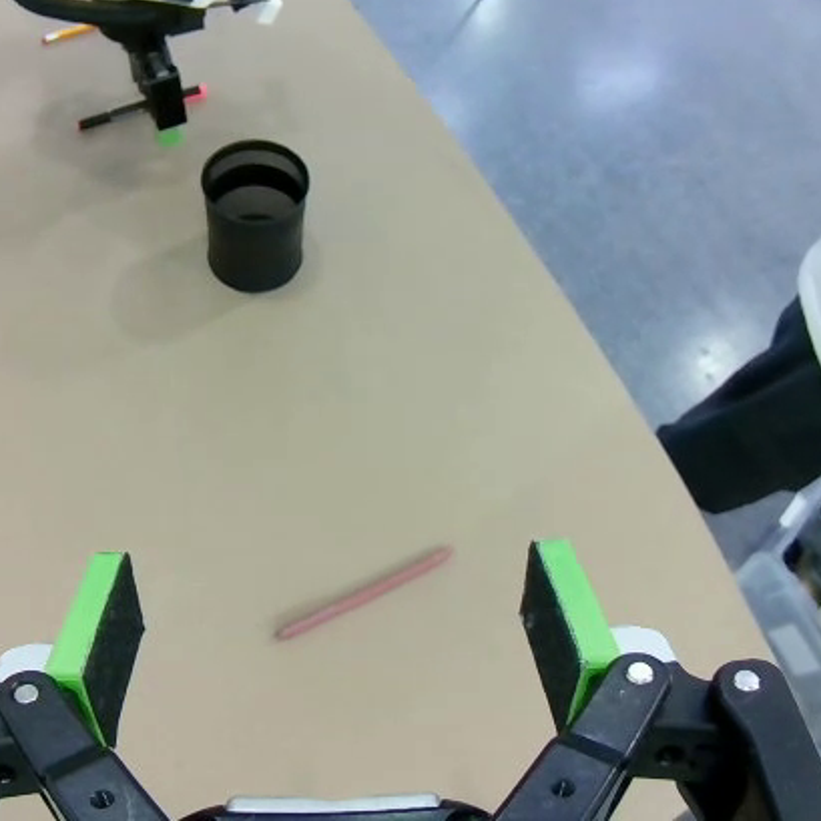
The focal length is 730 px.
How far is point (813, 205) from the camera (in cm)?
203.3
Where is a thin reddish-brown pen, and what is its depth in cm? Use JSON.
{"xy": [436, 559], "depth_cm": 51.3}
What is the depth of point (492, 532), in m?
0.530
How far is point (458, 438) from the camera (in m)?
0.562
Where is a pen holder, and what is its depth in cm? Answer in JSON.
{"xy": [253, 179], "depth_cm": 56.9}
